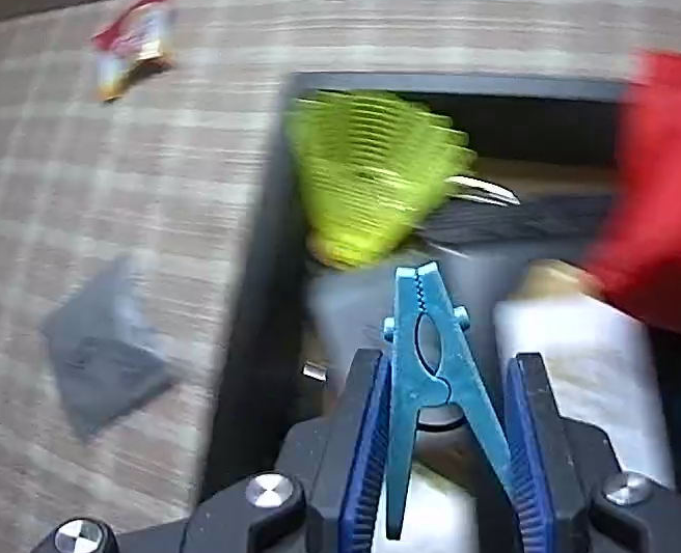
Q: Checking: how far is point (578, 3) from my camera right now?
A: 25.8 cm
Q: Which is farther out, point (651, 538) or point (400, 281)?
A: point (400, 281)
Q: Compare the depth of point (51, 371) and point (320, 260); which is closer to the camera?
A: point (320, 260)
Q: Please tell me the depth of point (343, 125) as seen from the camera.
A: 22.1 cm
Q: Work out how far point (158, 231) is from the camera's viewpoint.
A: 30.0 cm
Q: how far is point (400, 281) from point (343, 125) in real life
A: 10.8 cm
